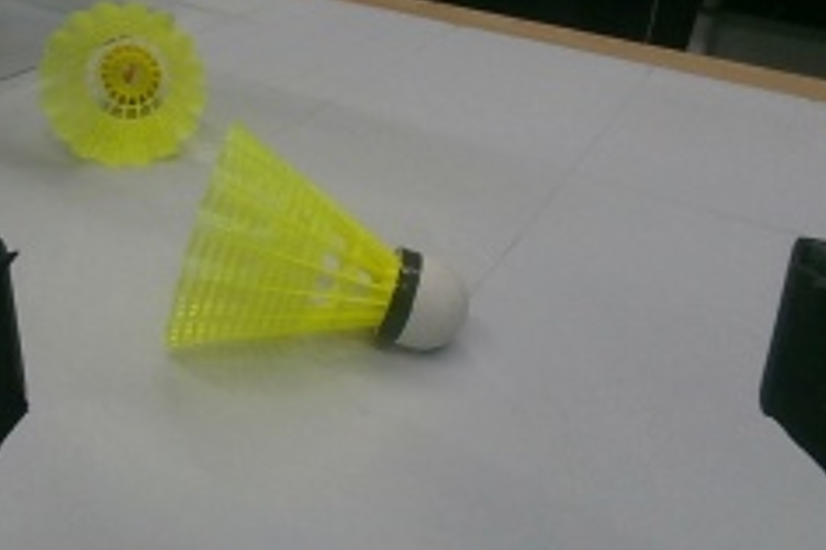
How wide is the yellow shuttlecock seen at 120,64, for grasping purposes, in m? 0.063 m
